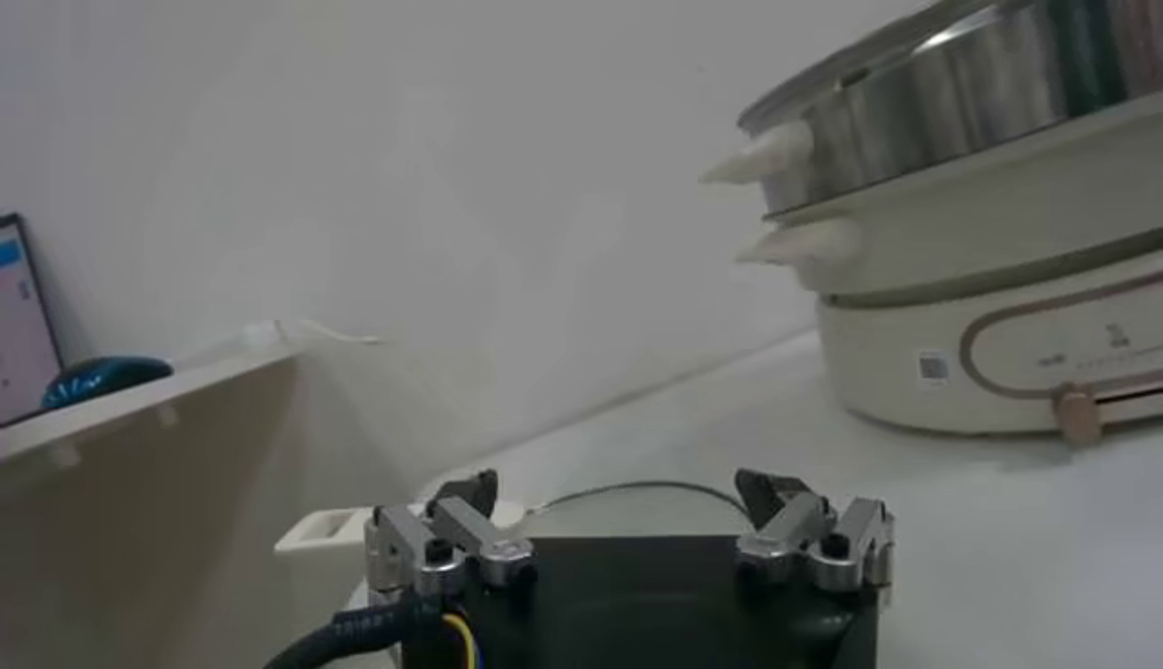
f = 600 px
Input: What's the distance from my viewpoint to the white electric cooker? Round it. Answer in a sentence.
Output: Measured from the camera, the white electric cooker is 11in away.
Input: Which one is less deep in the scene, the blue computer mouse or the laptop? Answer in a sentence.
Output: Of the two, the blue computer mouse and the laptop, the one nearest the camera is the blue computer mouse.
